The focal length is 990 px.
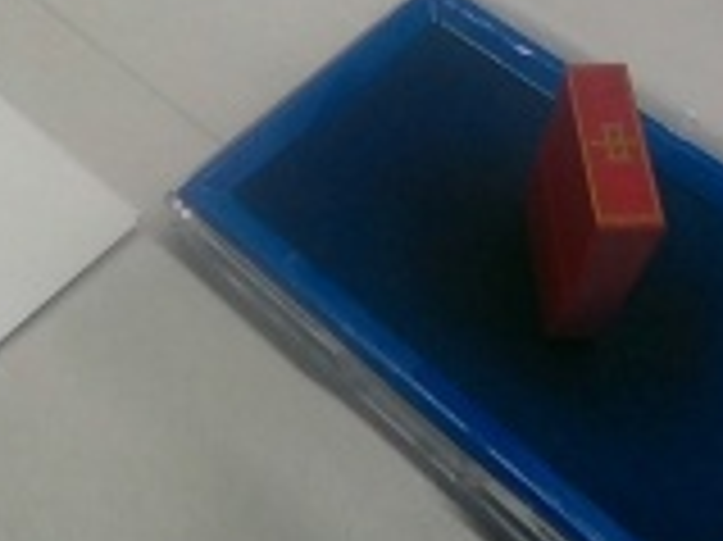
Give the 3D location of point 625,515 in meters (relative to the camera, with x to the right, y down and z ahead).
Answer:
(0.044, 0.041, 0.177)

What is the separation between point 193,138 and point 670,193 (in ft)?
0.35

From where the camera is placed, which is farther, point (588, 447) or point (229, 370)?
point (229, 370)

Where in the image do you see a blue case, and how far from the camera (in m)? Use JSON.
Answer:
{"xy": [420, 220], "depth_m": 0.203}

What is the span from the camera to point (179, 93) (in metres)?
0.24

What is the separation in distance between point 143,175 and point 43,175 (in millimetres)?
24

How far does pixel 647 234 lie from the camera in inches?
6.16

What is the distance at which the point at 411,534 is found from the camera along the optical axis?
18.9cm

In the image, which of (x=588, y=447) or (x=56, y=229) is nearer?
(x=588, y=447)

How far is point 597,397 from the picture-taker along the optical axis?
186 millimetres

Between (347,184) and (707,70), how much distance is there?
3.84 inches

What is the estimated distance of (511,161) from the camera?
0.21m

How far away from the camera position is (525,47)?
0.22 metres

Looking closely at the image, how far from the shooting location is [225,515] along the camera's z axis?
18.9 centimetres

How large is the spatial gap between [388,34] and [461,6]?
18mm

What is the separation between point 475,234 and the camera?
0.20m

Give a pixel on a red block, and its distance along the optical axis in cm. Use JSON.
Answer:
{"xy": [593, 197], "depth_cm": 15.6}

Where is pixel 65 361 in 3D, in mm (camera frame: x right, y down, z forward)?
(-62, 19, 202)

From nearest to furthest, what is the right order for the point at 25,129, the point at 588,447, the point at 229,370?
the point at 588,447
the point at 229,370
the point at 25,129
